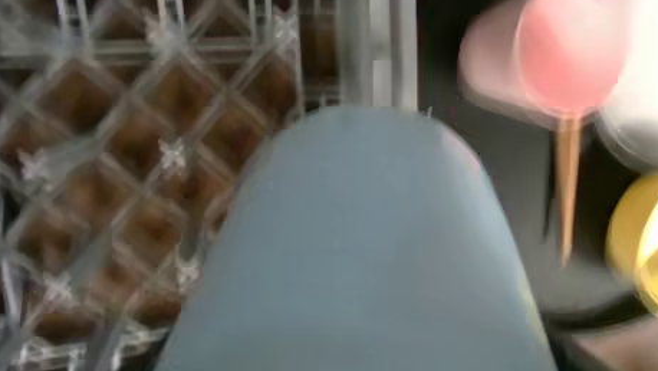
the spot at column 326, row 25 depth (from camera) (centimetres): 28.9
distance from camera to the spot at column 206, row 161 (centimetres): 29.4
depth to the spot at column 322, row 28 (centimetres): 28.9
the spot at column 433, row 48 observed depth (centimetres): 31.5
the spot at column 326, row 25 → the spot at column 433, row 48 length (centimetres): 7.7
